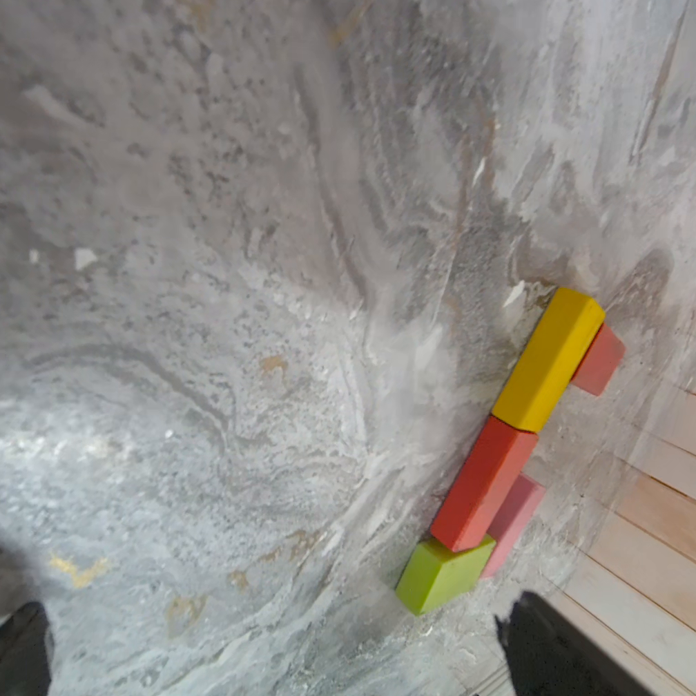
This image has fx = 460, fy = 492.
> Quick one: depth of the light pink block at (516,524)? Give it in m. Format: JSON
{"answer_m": 0.259}
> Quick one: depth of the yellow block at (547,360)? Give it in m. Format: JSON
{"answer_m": 0.196}
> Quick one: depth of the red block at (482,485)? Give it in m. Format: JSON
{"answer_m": 0.208}
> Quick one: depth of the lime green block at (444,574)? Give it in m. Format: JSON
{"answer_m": 0.219}
